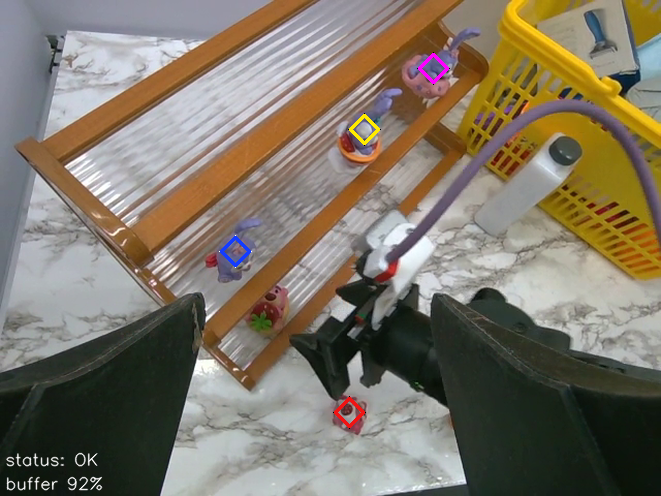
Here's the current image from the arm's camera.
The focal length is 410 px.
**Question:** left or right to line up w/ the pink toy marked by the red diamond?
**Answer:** right

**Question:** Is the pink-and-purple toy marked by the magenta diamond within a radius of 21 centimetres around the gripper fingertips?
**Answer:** no

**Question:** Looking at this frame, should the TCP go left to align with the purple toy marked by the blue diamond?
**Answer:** yes

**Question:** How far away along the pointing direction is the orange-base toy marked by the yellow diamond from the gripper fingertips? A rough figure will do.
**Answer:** 25 centimetres

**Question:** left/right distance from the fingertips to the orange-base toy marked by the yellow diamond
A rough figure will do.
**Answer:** right 4 centimetres

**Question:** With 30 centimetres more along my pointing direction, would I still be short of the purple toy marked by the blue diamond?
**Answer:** no

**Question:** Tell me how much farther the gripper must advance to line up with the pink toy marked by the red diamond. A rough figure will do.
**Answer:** 8 centimetres

